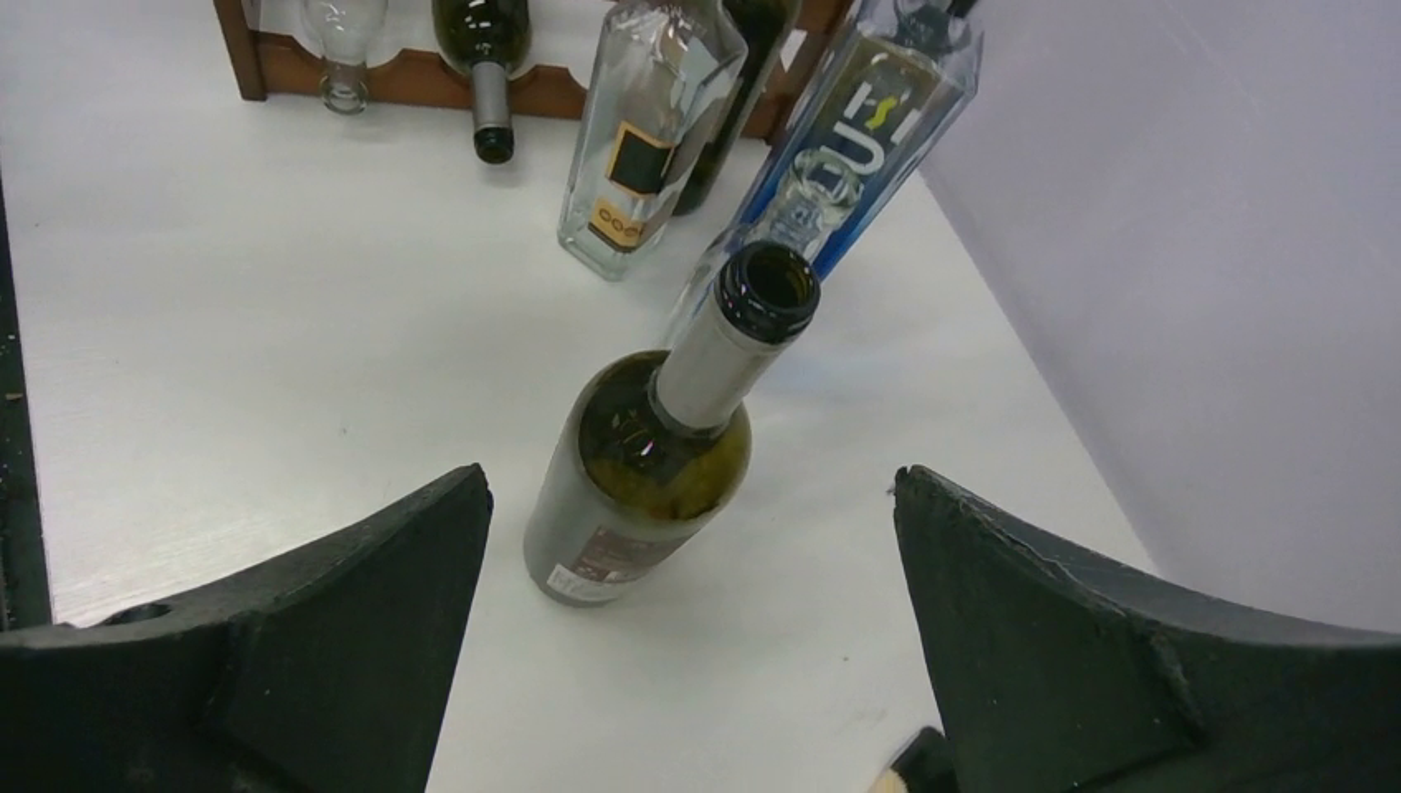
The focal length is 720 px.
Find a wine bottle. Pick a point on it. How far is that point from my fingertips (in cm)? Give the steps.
Where the fingertips would meet: pixel (689, 479), depth ≈ 15.0 cm
Wine bottle: pixel (668, 58), depth ≈ 36.9 cm
Ahead = object depth − fingertip depth = 36.9 − 15.0 = 21.9 cm
Right of the fingertips ≈ -1.3 cm
Down from the fingertips ≈ -19.3 cm
Straight-line distance = √(ahead² + right² + down²) = √(21.9² + (-1.3)² + (-19.3)²) = 29.2 cm
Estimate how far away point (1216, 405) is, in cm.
53.7
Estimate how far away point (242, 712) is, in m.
0.069
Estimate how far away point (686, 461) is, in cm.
26.1
